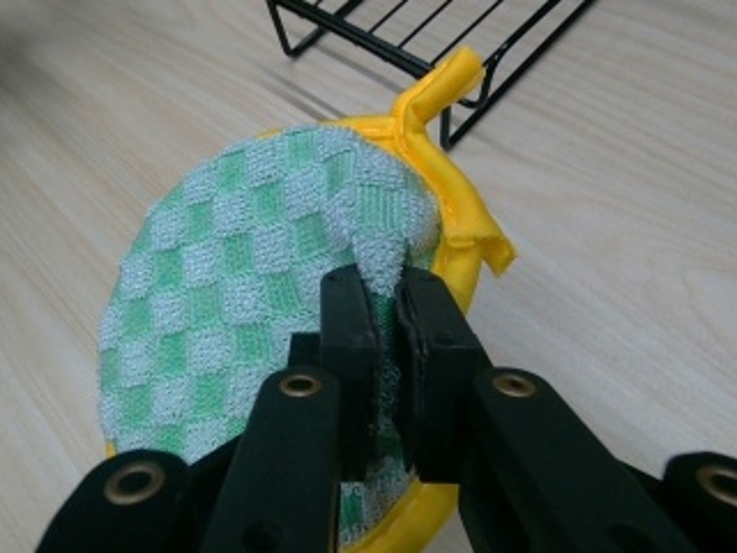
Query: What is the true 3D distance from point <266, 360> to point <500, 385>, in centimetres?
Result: Looks like 6.5 centimetres.
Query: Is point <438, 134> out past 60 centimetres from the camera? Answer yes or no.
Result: No
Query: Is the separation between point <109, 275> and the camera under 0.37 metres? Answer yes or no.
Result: Yes
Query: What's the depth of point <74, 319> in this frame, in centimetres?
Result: Close to 22.0 centimetres.
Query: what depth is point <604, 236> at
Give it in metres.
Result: It's about 0.208 metres away.
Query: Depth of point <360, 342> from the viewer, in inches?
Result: 3.0 inches, roughly.
